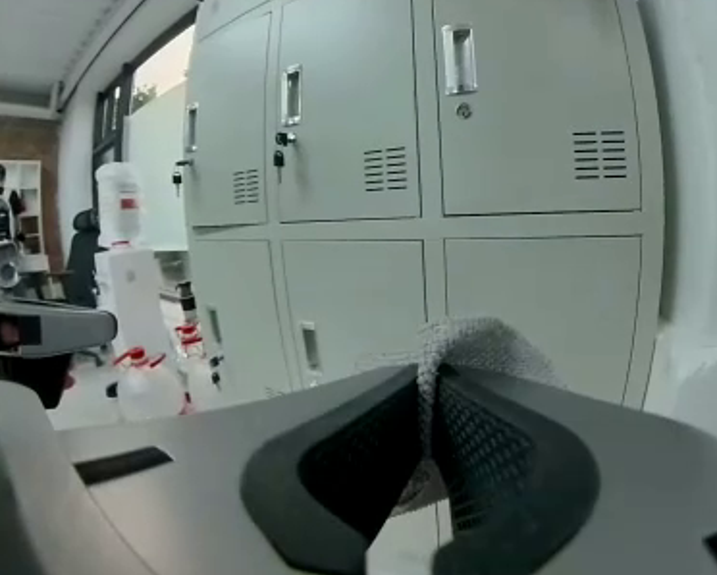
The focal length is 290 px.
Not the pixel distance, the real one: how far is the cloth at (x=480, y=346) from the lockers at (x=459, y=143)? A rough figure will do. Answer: 0.32 m.
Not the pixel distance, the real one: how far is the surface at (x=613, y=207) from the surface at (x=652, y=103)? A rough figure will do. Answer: 0.15 m.
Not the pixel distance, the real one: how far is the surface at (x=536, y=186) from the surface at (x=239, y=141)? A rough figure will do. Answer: 0.53 m.
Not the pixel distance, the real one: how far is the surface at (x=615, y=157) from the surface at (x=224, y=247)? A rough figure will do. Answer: 0.70 m.
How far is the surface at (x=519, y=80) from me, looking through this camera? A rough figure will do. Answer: 0.27 m.
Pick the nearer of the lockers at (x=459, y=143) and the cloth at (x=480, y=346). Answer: The cloth.
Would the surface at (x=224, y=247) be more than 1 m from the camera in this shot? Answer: Nope.
